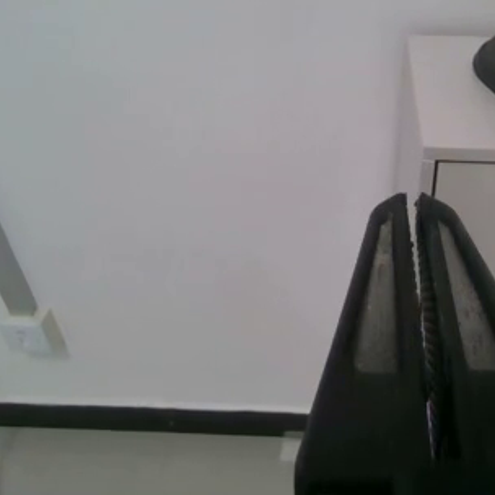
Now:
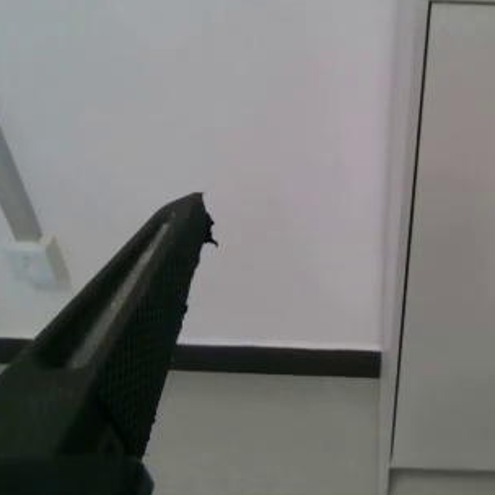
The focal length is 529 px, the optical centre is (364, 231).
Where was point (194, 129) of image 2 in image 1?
[192, 212]
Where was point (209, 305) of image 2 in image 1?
[207, 374]
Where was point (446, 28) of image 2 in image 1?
[456, 184]
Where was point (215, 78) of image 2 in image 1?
[213, 165]
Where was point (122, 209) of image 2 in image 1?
[119, 285]
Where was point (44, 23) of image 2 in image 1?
[37, 111]
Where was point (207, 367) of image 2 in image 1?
[205, 431]
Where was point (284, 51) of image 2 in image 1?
[284, 139]
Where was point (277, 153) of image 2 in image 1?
[277, 235]
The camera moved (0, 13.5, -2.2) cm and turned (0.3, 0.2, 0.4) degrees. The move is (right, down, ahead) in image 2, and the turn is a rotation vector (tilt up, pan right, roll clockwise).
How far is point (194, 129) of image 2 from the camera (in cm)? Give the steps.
Match in image 1: (192, 212)
Lens distortion: small
Corrected for the turn = (192, 212) rotated by (-0.3, -0.2, -0.4) degrees = (190, 216)
Shift in y = 216 - 129 = 87 px
Pixels from centre = 216 - 231 = -15 px
Depth = (focal length * move down - pixels from centre * move ahead) / shift = (529 * 13.5 - (-15) * (-2.2)) / 87 = (7141.5 - 33) / 87 = 7108.5 / 87 = 81.7 cm
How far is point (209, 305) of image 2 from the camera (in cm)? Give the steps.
Match in image 1: (207, 374)
Lens distortion: small
Corrected for the turn = (207, 374) rotated by (-0.3, -0.2, -0.4) degrees = (206, 378)
Shift in y = 378 - 305 = 73 px
Pixels from centre = 378 - 231 = 147 px
Depth = (focal length * move down - pixels from centre * move ahead) / shift = (529 * 13.5 - 147 * (-2.2)) / 73 = (7141.5 - (-323.4)) / 73 = 7464.9 / 73 = 102.3 cm
